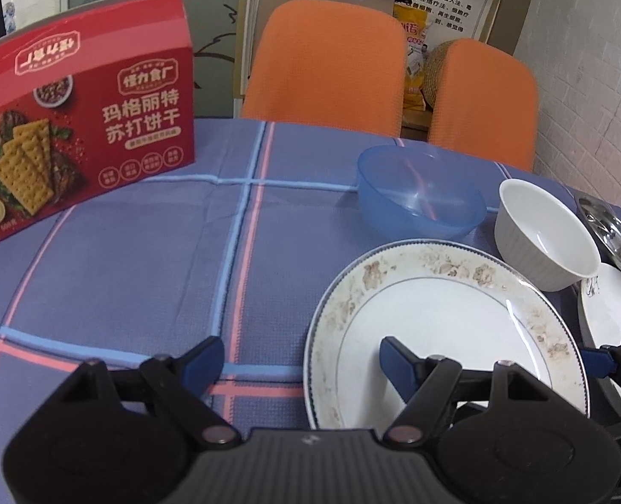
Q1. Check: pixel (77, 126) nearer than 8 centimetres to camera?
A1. nope

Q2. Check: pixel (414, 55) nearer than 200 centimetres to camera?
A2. yep

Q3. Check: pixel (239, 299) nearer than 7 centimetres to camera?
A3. nope

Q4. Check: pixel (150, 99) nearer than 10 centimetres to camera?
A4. nope

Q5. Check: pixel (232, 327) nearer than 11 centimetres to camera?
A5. nope

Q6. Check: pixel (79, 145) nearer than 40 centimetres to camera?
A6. yep

